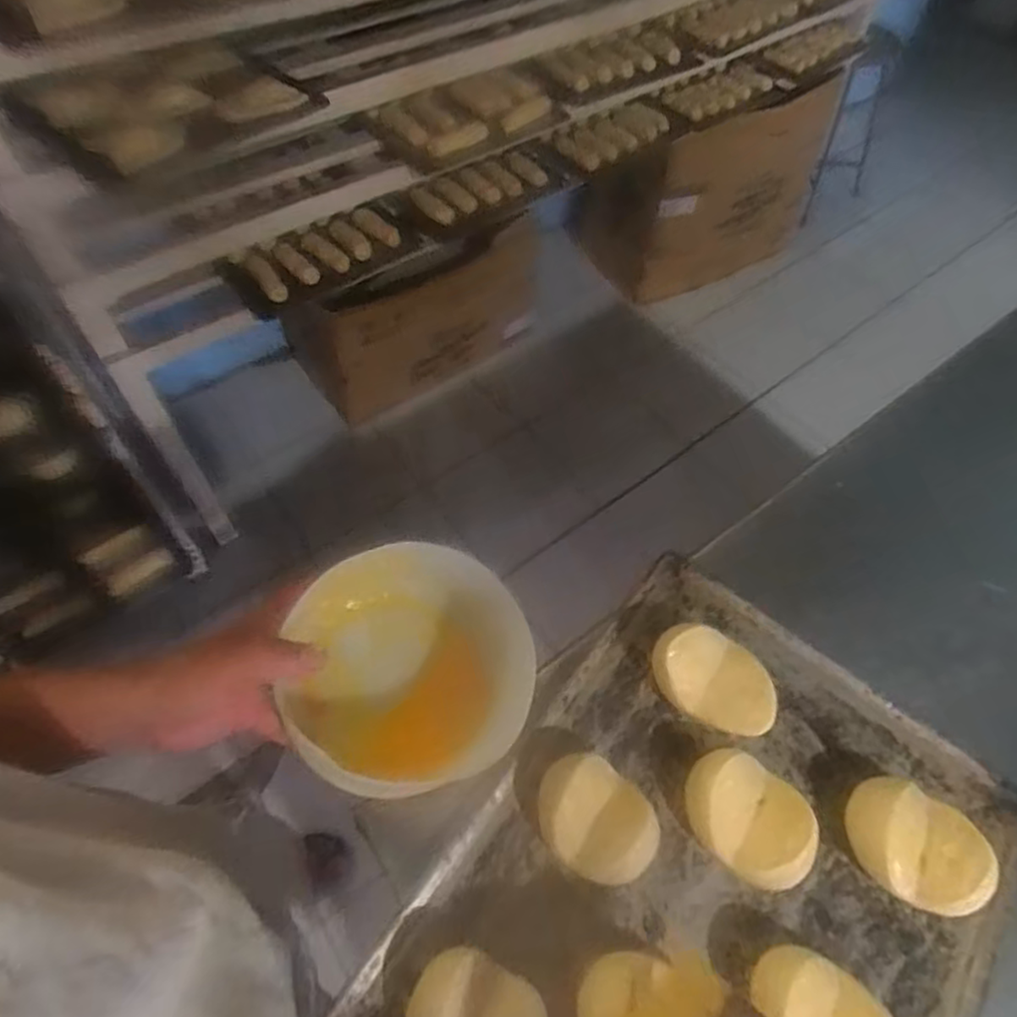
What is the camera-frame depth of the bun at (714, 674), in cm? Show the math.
Opposite edges: (654, 644), (775, 721)
True size parallel to the image plane ≈ 11.5 cm
Apparent size = sqrt((775 - 654)^2 + (721 - 644)^2) = 143 px
Focal length ≈ 670 px
Distance = focal length * true size / apparent size = 670 * 11.5 / 143 = 53.9 cm
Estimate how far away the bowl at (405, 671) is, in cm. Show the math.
Opposite edges: (275, 694), (533, 693)
True size parallel to the image plane ≈ 18.6 cm
Apparent size = sqrt((533 - 275)^2 + (694 - 693)^2) = 258 px
Distance = focal length * true size / apparent size = 670 * 18.6 / 258 = 48.3 cm
